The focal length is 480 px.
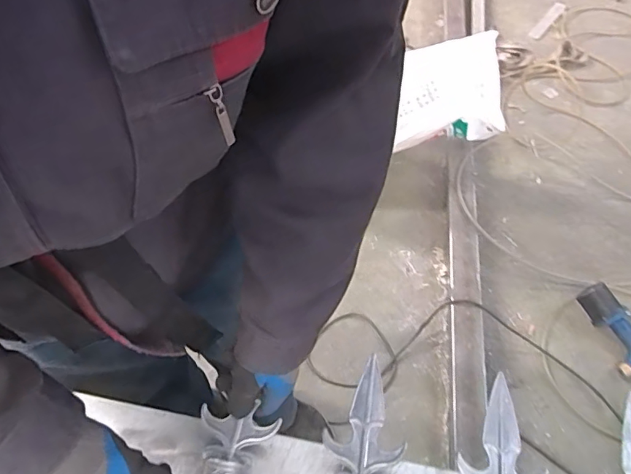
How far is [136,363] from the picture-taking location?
0.68 meters

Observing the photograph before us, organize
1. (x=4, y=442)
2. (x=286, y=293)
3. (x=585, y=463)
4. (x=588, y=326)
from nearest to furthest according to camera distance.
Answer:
(x=4, y=442), (x=286, y=293), (x=585, y=463), (x=588, y=326)

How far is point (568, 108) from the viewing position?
158.5cm

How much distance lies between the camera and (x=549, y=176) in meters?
1.47

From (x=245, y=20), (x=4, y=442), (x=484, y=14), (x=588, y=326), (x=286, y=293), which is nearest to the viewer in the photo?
(x=245, y=20)

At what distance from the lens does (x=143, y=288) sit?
39.2 centimetres

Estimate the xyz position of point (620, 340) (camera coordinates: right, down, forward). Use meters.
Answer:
(0.730, 0.247, 1.143)

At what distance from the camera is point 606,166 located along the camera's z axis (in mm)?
1474

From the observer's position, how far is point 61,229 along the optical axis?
0.20 m

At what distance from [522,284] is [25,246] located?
1.30 metres

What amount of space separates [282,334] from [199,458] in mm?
191

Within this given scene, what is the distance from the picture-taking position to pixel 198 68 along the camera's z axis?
0.664ft

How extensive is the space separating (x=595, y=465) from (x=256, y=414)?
907mm

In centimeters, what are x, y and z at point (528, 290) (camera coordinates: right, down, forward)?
(57.3, 14.4, 128.6)

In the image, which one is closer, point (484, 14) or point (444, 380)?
point (444, 380)

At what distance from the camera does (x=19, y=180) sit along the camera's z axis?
0.18 m

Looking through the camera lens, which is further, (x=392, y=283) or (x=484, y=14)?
(x=484, y=14)

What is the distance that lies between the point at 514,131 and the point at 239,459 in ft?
4.73

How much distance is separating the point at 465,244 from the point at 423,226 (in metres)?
0.17

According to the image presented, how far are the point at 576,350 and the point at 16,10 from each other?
1.32 meters

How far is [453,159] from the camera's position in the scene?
1.49 meters

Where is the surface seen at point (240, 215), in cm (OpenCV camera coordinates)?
(-6.5, -1.9, 41.4)

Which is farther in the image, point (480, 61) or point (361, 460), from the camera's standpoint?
point (480, 61)
